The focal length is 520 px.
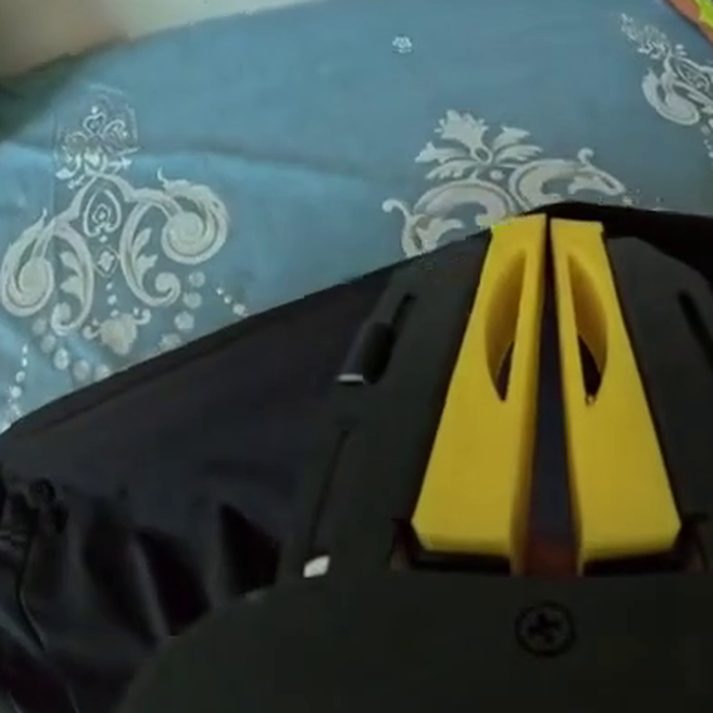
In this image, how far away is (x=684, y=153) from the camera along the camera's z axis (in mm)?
575

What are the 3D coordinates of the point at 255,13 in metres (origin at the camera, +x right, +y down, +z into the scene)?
(-0.201, -0.524, 0.725)

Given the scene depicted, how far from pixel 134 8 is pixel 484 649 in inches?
36.03

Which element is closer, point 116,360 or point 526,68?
point 116,360

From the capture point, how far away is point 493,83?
2.096ft

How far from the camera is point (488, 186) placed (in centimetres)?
56.8

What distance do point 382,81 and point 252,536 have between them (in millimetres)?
570

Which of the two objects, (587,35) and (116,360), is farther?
(587,35)

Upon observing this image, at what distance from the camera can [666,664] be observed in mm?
45

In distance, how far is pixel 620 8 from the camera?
2.379 feet

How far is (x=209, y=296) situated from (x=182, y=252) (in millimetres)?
67

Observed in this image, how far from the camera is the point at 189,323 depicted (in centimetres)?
52.8

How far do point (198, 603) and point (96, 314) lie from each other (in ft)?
0.98

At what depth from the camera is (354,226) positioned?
55.8 cm

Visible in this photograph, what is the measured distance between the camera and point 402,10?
28.13 inches

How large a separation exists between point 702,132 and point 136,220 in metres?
0.79

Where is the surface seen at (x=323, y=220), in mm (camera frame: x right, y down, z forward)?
(-40, -145, 563)

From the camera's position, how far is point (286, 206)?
0.57m

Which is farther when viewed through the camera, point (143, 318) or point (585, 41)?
point (585, 41)

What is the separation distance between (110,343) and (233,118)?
31.9cm

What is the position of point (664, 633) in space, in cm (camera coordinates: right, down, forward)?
(3.0, 3.3, 4.7)
